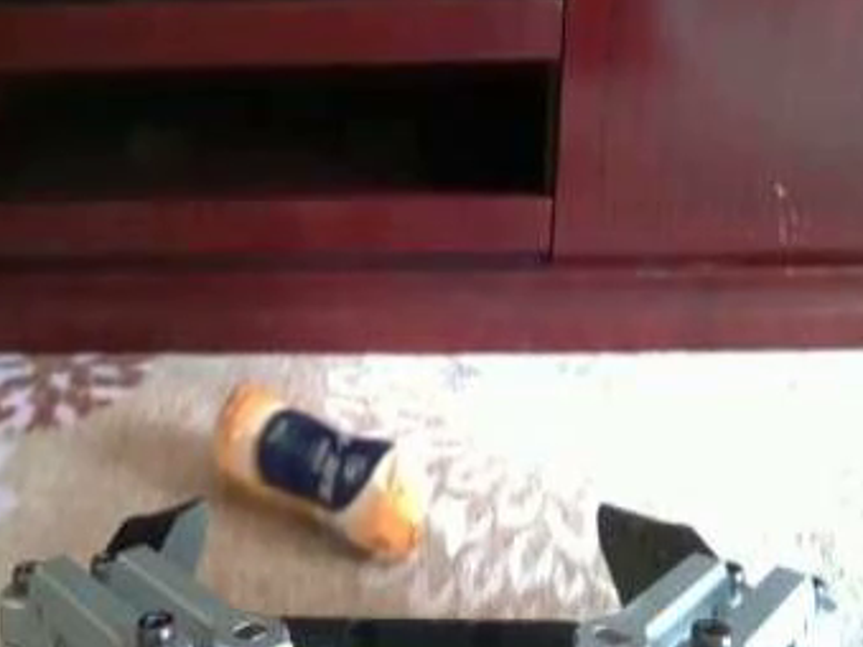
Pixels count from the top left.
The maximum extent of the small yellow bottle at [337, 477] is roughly 18.1 cm.
